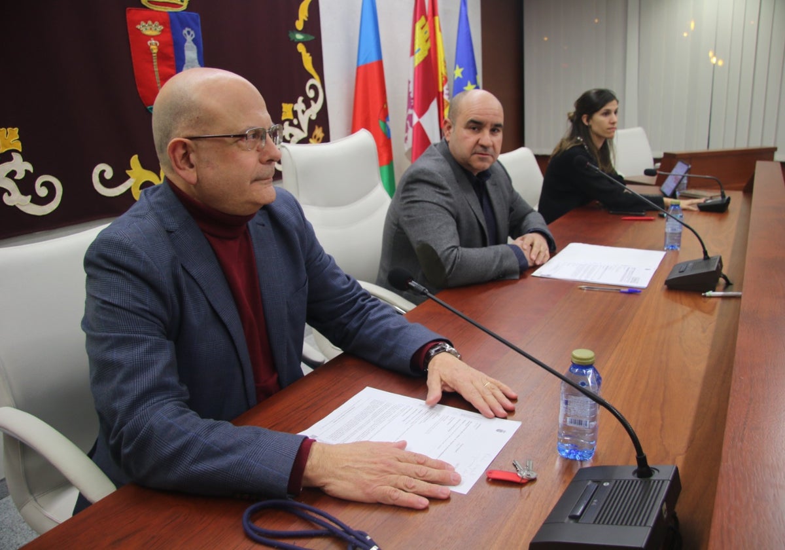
Q1. How wide should I open the fingers to get around the heraldic shield? Tell me briefly.
A1. Looks like 0.9 feet.

Q2. What depth would a depth sensor at the camera report for the plastic water bottle @ x=578, y=409? Answer in a sentence.
A2. That's 3.7 feet.

Q3. What's the distance to the heraldic shield from the camera position? Answer in a sentence.
A3. It's 7.8 feet away.

Q4. Is the plastic water bottle @ x=578, y=409 small enough across to fit a 0.23 feet opening?
A4. yep

Q5. Measure the plastic water bottle @ x=578, y=409 for me, longest side. Tell me briefly.
A5. About 0.5 feet.

